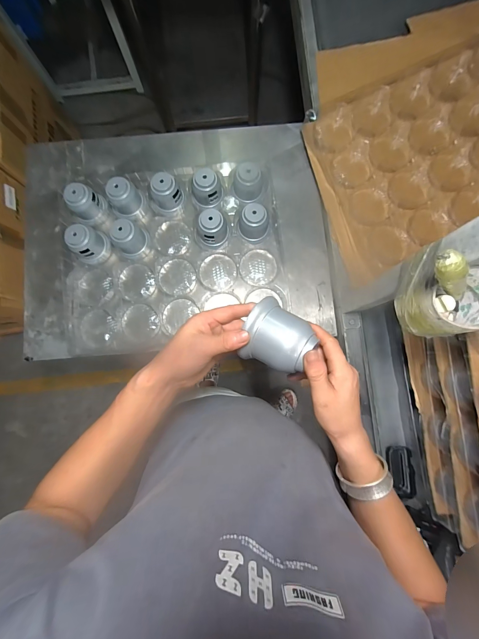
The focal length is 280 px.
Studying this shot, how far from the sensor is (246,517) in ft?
0.80

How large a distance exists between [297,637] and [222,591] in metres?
0.05

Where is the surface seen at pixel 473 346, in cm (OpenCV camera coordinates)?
(35.0, 4.1, 41.4)

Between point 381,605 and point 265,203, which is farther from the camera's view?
point 265,203

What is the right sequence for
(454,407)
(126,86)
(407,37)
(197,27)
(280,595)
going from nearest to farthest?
(280,595)
(454,407)
(407,37)
(197,27)
(126,86)

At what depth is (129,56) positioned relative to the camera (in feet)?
4.94

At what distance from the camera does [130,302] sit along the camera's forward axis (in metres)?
0.70

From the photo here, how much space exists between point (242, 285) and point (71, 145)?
63.6 centimetres

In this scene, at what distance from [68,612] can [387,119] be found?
102.0cm

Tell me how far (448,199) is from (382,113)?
293 mm

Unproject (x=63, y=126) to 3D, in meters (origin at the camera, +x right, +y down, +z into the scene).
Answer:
(-0.901, -0.985, 1.417)

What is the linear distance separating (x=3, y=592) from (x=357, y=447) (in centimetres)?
33.5

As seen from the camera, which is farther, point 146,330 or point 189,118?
point 189,118

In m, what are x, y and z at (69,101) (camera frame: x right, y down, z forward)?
(-1.026, -1.319, 1.678)

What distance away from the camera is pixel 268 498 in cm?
27.4

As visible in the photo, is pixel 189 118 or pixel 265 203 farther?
pixel 189 118

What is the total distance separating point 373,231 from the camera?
681mm

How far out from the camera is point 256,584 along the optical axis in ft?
0.63

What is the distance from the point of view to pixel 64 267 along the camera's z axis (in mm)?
711

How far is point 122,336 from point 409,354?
2.238 ft

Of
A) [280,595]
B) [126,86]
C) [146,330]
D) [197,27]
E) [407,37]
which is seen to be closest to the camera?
[280,595]

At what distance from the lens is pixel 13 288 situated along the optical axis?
40.19 inches

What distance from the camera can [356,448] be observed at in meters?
0.33
